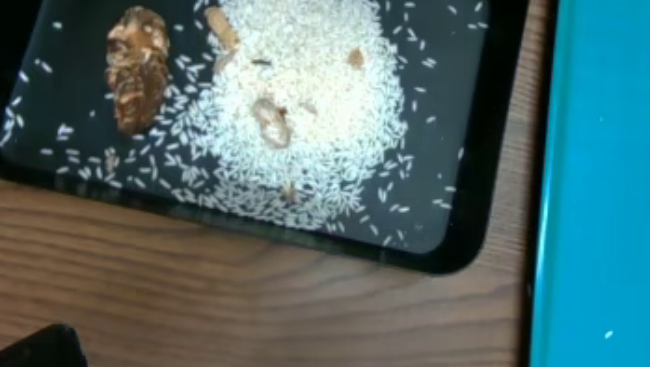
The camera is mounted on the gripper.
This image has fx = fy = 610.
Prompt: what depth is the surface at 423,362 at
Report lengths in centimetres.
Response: 33.5 cm

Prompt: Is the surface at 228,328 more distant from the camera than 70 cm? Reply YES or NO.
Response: NO

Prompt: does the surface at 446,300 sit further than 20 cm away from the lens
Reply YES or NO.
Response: YES

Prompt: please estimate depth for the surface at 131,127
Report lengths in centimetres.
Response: 32.1 cm

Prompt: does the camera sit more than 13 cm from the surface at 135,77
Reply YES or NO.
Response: YES

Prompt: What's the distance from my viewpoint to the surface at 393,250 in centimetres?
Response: 33.8 cm

